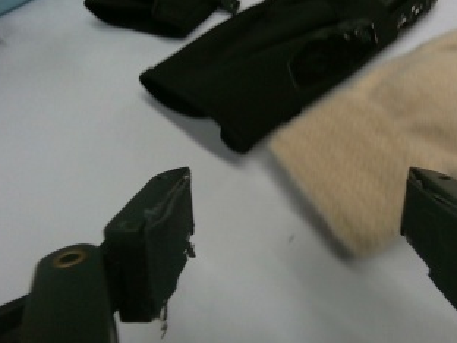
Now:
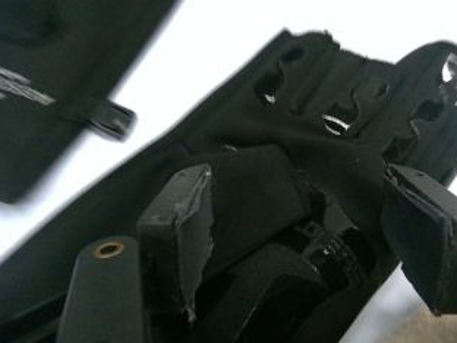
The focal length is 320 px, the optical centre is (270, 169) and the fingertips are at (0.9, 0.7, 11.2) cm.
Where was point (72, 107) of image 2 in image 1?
out of view
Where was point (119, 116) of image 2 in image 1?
[233, 2]
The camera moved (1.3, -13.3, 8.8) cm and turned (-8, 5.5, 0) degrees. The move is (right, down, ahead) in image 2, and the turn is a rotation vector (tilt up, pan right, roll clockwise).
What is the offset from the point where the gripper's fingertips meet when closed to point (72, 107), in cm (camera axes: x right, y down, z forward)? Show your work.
In image 1: out of view, so can't triangulate
Depth by eye ≈ 13.4 cm
Right of the camera = (x − centre x) × depth / focal length = (72 − 270) × 13.4 / 320 = -8.3 cm
Down from the camera = (y − centre y) × depth / focal length = (107 − 169) × 13.4 / 320 = -2.6 cm
Offset = (right, down, depth) − fingertips = (-8.3, -2.6, 13.4) − (0.9, 0.7, 11.2) = (-9.2, -3.3, 2.2) cm
Is that point where the fingertips would close? no
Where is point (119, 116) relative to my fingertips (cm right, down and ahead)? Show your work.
In image 1: (233, 2)
Lens distortion: small
With the camera's turn undone = (233, 2) rotated by (8, -5.5, 0) degrees = (197, -63)
Disparity in y = -63 − 116 = -179 px
Pixels from centre = -63 − 169 = -232 px
Depth = (focal length × move down − pixels from centre × move ahead) / disparity = (320 × (-13.3) − (-232) × 8.8) / (-179) = (-4256 − (-2041.6)) / (-179) = -2214.4 / (-179) = 12.4 cm
Right of the camera = (x − centre x) × depth / focal length = (119 − 270) × 12.4 / 320 = -5.9 cm
Down from the camera = (y − centre y) × depth / focal length = (116 − 169) × 12.4 / 320 = -2.1 cm
Offset = (right, down, depth) − fingertips = (-5.9, -2.1, 12.4) − (0.9, 0.7, 11.2) = (-6.8, -2.8, 1.2) cm
Is that point where the fingertips would close? no
